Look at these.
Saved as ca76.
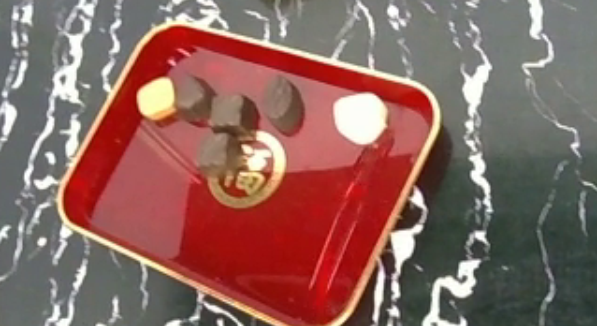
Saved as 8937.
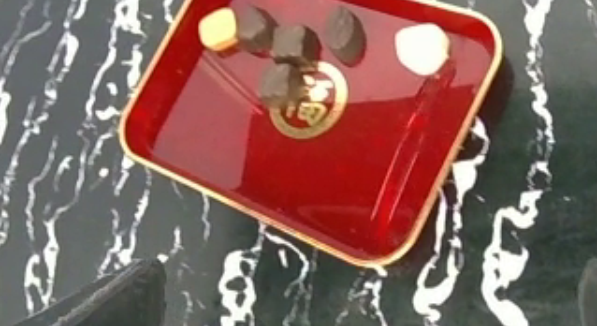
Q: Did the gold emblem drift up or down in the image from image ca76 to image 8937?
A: up
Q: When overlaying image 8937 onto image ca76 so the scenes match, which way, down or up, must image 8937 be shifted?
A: down
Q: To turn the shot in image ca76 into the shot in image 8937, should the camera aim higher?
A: no
